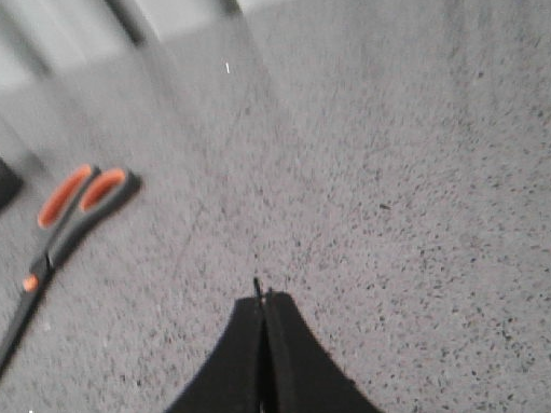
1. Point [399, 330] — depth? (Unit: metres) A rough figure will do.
0.23 m.
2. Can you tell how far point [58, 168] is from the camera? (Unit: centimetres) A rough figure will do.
49 cm.
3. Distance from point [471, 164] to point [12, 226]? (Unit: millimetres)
356 mm.
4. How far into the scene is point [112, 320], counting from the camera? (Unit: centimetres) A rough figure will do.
30 cm.
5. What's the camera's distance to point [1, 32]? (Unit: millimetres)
702 mm.
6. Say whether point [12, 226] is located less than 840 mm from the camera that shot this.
Yes.
